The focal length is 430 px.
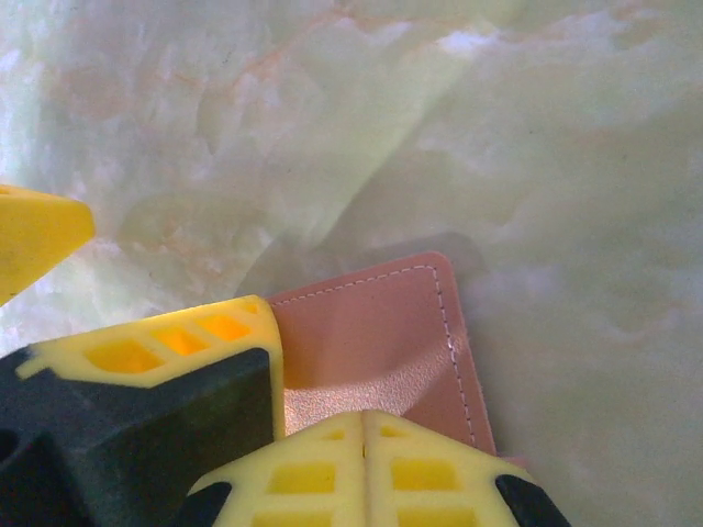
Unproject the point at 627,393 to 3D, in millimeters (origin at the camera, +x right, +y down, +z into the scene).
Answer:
(53, 25, 82)

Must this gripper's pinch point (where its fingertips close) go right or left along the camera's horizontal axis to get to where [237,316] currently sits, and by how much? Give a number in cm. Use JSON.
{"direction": "left", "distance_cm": 2.8}

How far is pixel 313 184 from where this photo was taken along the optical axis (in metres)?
0.12

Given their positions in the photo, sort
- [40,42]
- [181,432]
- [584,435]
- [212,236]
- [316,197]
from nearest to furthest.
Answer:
1. [181,432]
2. [584,435]
3. [316,197]
4. [212,236]
5. [40,42]

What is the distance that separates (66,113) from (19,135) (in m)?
0.05

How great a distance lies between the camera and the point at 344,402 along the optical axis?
4.09 inches

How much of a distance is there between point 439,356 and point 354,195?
46mm

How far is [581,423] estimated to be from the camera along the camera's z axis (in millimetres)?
86

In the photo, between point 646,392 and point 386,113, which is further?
point 386,113

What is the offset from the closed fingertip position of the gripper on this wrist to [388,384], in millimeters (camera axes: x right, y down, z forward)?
(6, -9, 5)

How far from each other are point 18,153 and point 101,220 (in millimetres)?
82

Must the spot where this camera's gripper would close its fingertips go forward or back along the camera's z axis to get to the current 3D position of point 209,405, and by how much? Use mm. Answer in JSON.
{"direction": "back", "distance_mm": 25}

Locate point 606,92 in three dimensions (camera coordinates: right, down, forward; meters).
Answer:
(0.048, -0.033, 0.081)

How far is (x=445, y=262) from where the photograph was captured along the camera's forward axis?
0.319 feet

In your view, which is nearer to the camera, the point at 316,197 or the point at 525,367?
the point at 525,367

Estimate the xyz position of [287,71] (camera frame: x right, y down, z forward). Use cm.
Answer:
(-1.9, -5.4, 12.0)

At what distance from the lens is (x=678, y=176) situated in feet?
0.25

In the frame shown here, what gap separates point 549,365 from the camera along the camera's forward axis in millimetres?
89

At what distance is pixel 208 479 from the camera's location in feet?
0.21

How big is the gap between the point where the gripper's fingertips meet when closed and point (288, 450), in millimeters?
24

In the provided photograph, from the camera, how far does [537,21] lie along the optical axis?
0.283ft

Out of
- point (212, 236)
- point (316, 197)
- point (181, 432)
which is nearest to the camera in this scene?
point (181, 432)

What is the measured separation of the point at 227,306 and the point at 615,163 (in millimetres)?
87

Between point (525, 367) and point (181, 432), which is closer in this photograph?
point (181, 432)

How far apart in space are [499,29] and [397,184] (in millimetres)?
40

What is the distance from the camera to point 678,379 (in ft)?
0.25

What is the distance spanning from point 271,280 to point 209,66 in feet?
0.24
